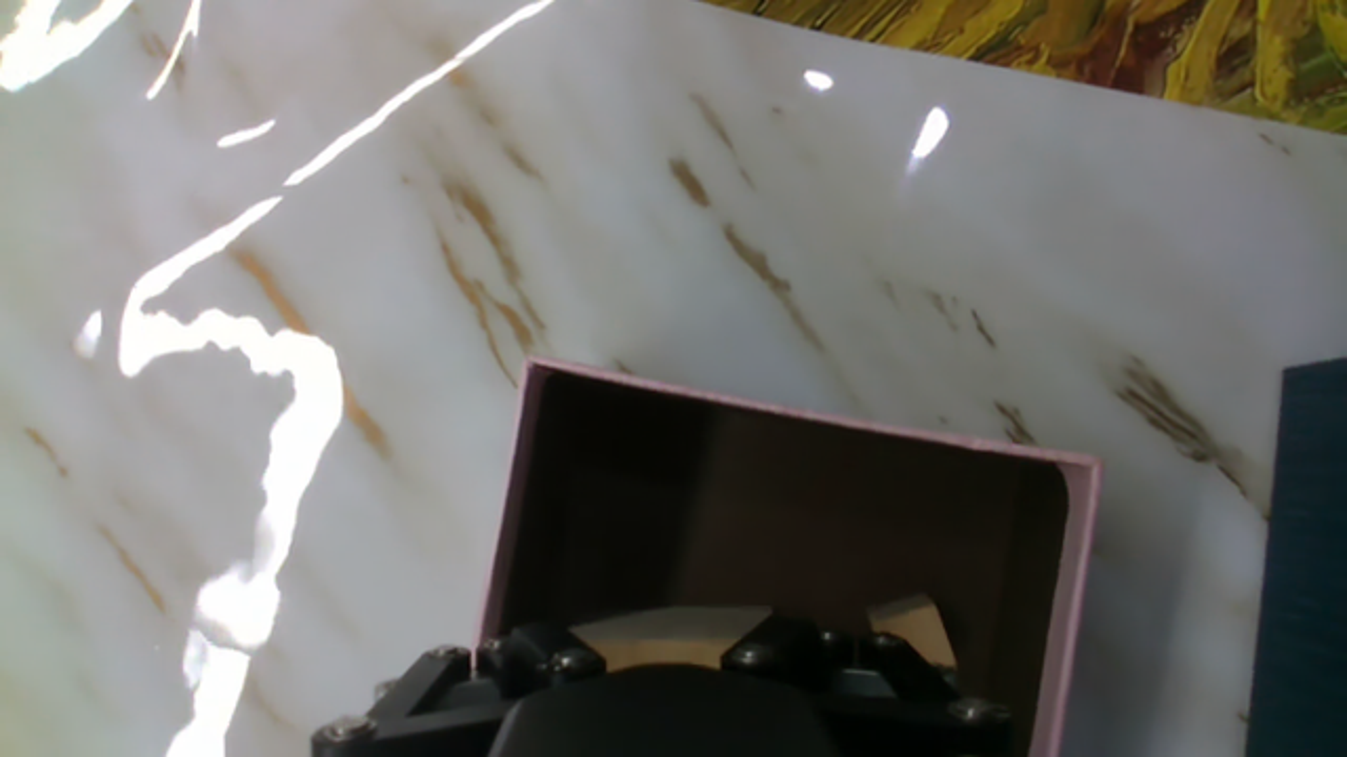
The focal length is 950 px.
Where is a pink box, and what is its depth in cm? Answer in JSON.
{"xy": [699, 497], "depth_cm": 30.5}
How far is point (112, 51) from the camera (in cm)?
33.8
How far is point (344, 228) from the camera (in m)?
0.326
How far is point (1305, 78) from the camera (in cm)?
30.2
